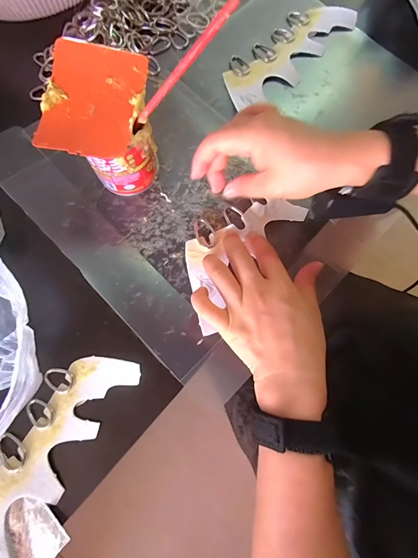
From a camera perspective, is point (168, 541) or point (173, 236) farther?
point (168, 541)

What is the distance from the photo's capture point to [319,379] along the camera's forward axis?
8.82 inches

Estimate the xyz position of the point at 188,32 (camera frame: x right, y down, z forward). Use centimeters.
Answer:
(-2.5, -29.7, 36.8)

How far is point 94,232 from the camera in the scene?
306 millimetres

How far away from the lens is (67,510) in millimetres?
256

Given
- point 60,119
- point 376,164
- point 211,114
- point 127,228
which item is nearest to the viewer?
point 376,164

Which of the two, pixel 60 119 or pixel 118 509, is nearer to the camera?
pixel 60 119

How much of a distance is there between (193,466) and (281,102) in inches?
38.81

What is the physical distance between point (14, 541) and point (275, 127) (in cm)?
38.9

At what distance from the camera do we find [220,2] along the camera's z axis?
0.377m

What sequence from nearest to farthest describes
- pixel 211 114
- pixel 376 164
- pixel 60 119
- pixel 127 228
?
pixel 376 164, pixel 60 119, pixel 127 228, pixel 211 114

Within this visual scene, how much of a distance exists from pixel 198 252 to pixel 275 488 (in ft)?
0.670

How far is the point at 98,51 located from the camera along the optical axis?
0.866 ft

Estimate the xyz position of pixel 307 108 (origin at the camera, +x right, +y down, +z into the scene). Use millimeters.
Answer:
(112, -193, 346)

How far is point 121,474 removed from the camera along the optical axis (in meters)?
0.919

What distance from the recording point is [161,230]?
31.3cm

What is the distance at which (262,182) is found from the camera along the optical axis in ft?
0.832

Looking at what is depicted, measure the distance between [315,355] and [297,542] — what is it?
0.121 metres

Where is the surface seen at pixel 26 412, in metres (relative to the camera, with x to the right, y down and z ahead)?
(-0.162, 0.118, 0.271)

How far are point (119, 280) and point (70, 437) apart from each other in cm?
14.3

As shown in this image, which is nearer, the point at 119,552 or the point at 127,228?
the point at 127,228

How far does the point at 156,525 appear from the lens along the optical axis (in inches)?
35.11

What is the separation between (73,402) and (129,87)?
283 millimetres
